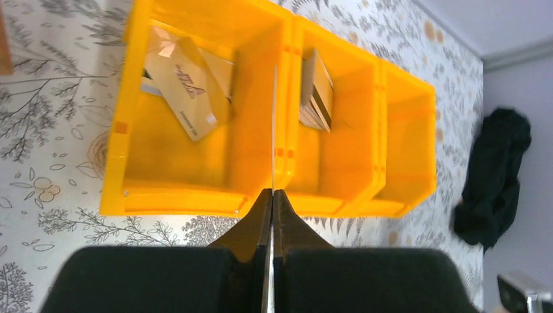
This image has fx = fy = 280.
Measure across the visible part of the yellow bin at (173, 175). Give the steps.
Actual size: about 11.6 cm
Edge pixels: (116, 104), (286, 112)
Size in pixels = sqrt((286 - 116)^2 + (112 - 104)^2) = 170 px
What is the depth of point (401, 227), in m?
0.441
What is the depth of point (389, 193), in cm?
37.1
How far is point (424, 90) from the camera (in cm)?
35.7
